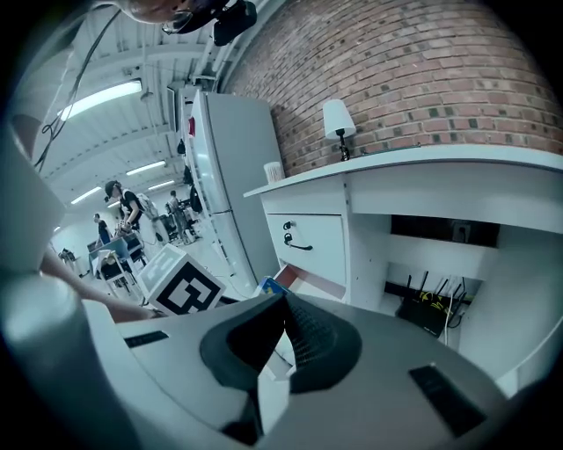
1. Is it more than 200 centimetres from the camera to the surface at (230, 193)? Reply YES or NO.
NO
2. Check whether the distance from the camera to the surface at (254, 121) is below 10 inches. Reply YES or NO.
NO
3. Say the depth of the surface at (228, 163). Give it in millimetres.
It's about 779 millimetres away.
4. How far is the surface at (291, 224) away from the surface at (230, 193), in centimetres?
approx 58.4 centimetres
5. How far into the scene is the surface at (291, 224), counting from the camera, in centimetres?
The camera is 40.0 centimetres from the surface at (291, 224).
